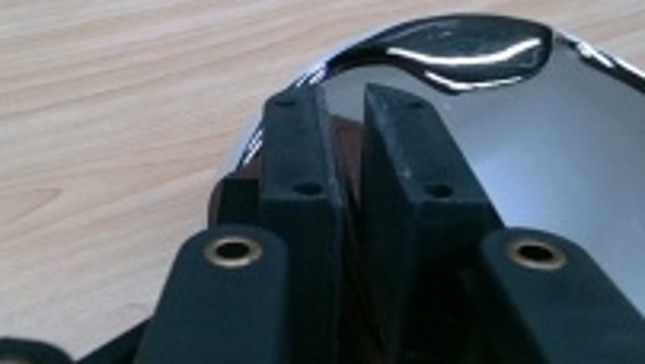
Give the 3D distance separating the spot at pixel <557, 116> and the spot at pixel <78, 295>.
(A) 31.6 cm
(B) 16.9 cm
(B) 16.9 cm
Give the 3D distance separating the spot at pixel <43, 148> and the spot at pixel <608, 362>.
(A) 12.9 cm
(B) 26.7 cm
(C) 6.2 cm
(B) 26.7 cm
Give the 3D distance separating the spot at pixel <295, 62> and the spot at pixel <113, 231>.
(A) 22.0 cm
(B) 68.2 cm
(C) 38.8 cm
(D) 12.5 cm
(D) 12.5 cm
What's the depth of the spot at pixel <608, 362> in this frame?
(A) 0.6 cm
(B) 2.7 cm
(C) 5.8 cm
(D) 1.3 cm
(C) 5.8 cm
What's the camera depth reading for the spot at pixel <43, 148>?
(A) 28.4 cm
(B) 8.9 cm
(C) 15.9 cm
(A) 28.4 cm
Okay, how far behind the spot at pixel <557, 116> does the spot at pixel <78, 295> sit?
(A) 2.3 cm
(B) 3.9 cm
(B) 3.9 cm
